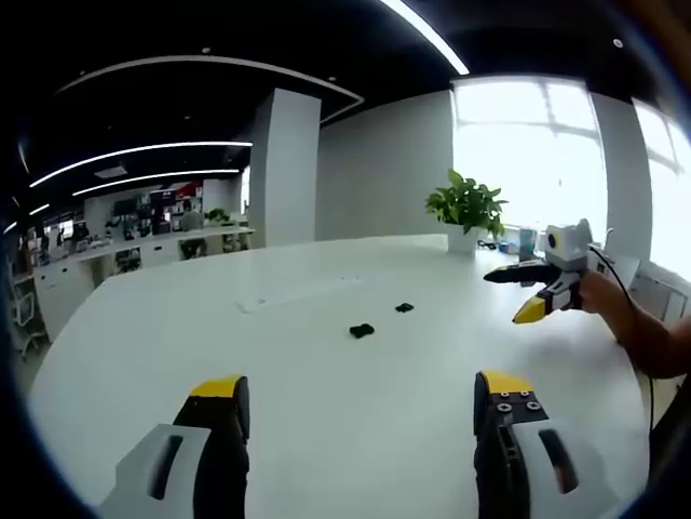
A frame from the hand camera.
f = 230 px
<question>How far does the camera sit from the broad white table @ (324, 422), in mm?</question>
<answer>156 mm</answer>
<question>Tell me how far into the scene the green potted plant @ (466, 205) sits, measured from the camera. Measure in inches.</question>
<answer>32.4 in</answer>
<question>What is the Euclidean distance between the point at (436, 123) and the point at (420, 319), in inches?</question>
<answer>102.6 in</answer>
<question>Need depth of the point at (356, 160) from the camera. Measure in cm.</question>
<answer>291.3 cm</answer>
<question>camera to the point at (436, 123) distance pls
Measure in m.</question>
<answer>2.088 m</answer>
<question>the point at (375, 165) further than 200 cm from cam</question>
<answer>Yes</answer>
